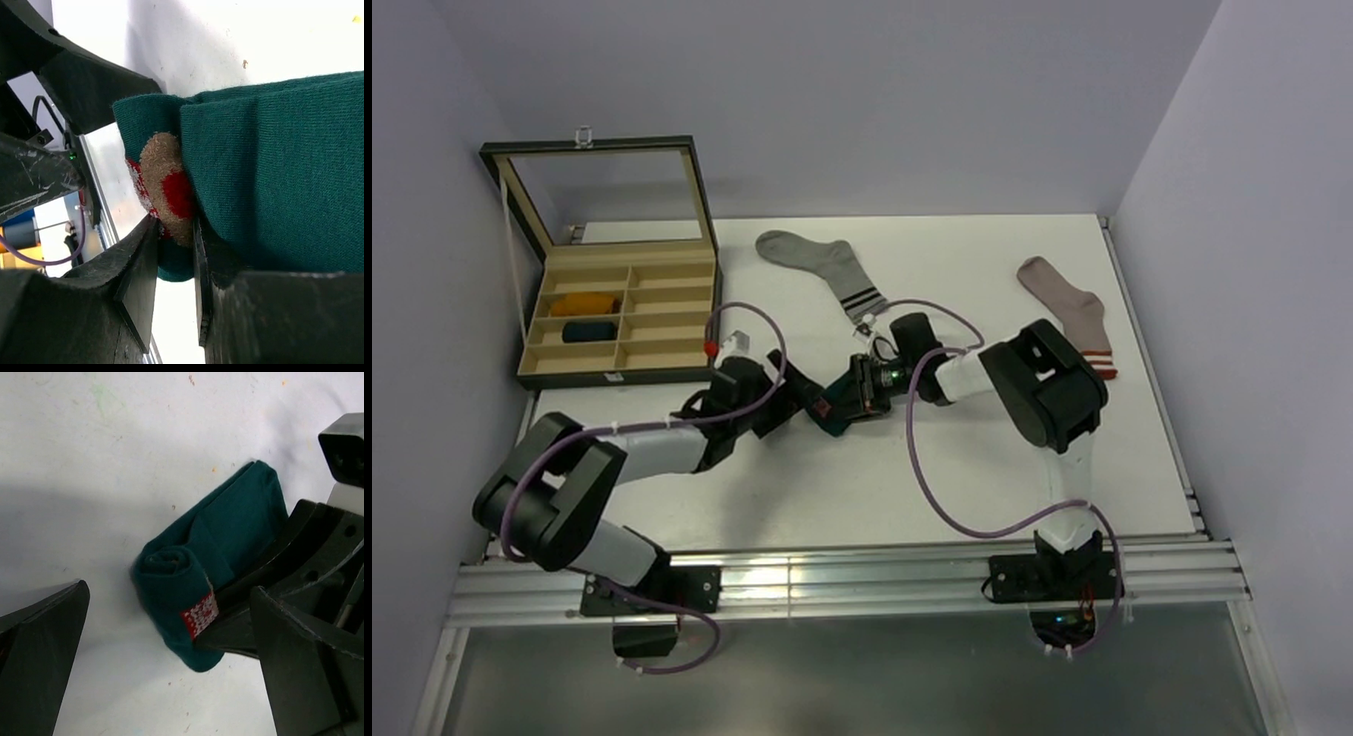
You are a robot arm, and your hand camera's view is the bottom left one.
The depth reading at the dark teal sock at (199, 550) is 19.4 cm.
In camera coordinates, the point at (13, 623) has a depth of 9.0 cm.
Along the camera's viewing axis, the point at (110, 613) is 16.8 cm out.
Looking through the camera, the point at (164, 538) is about 18.3 cm away.
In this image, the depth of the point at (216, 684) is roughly 25.8 cm.
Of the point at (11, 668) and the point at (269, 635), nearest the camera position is the point at (11, 668).
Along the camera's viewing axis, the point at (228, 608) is 18.7 cm out.
